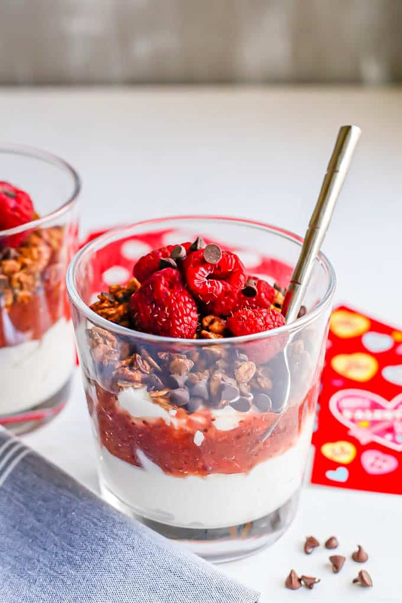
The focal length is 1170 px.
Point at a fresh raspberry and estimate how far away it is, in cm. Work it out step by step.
Location: (164, 306)
Edges: (145, 281), (188, 338)
Size in pixels = sqrt((188 - 145)**2 + (338 - 281)**2) = 71 px
Physical size ~ 2.2 cm
Distance = focal length * physical size / size in pixels = 1170 * 2.2 / 71 = 36.3 cm
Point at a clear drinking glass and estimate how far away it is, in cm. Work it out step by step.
Location: (214, 438)
Edges: (175, 219), (223, 559)
Size in pixels = sqrt((223 - 175)**2 + (559 - 219)**2) = 343 px
Physical size ~ 10.7 cm
Distance = focal length * physical size / size in pixels = 1170 * 10.7 / 343 = 36.5 cm
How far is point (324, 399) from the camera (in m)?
0.450
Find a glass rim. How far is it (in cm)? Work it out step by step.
Location: (183, 341)
Edges: (65, 278), (333, 291)
Size in pixels = sqrt((333 - 65)**2 + (291 - 278)**2) = 268 px
Physical size ~ 8.3 cm
Distance = focal length * physical size / size in pixels = 1170 * 8.3 / 268 = 36.2 cm
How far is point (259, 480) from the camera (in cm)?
36.9
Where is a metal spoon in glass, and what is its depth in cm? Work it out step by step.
Location: (311, 250)
Edges: (261, 439), (347, 125)
Size in pixels = sqrt((347 - 261)**2 + (439 - 125)**2) = 326 px
Physical size ~ 10.5 cm
Distance = focal length * physical size / size in pixels = 1170 * 10.5 / 326 = 37.7 cm
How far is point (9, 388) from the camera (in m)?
0.427
